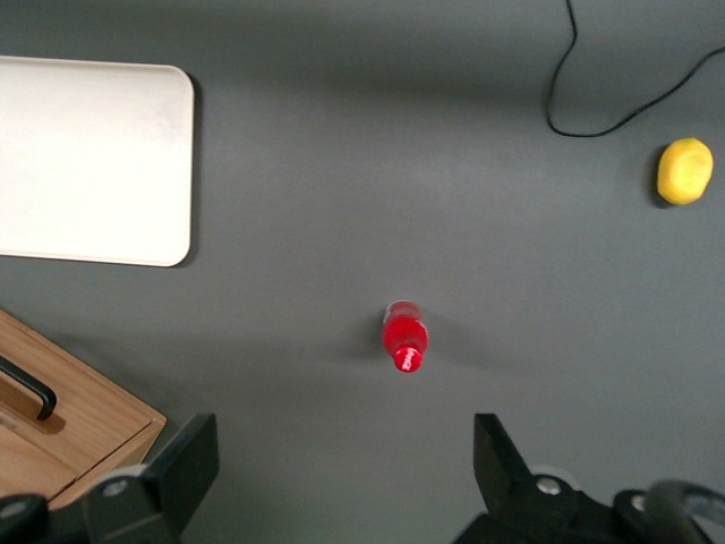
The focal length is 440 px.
Q: Depth to the black handle at (31, 388), please. Give it in meters.
A: 0.490
Q: What's the distance between the spot at pixel (146, 99) and the spot at pixel (532, 116)? Give it in meters.
A: 0.517
Q: How far is the cabinet at (80, 414) from me, looking through this camera? Give it in meters.
A: 0.541
Q: Let me check the distance from the cabinet at (80, 414) to the black handle at (31, 388). Give it in meters.
A: 0.073
Q: How distant is the spot at pixel (348, 99) from the spot at pixel (657, 99)? Give it in meters.
A: 0.402
Q: Camera-to-spot at pixel (684, 304) range? Give it in meters.
A: 0.589
Q: Compute the norm of the vector from the spot at pixel (684, 304) to the spot at pixel (323, 102). Give it in meters.
A: 0.560
Q: If I'm looking through this camera, how far away is the spot at pixel (323, 102)? Give it in meters.
A: 0.578
